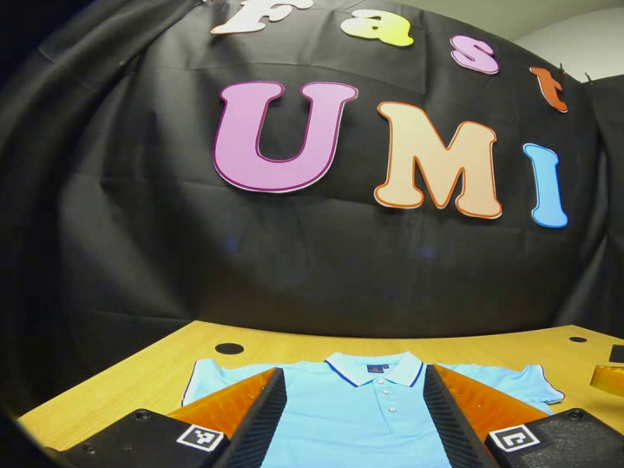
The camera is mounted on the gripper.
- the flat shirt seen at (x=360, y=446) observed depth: 18.6 cm.
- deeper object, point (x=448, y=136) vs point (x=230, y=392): Point (x=448, y=136).
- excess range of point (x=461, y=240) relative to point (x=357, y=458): 38.2 cm.
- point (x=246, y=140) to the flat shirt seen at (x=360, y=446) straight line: 63.5 cm.
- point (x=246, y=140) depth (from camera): 57.8 cm.
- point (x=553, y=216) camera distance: 51.4 cm.
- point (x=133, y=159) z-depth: 57.9 cm.
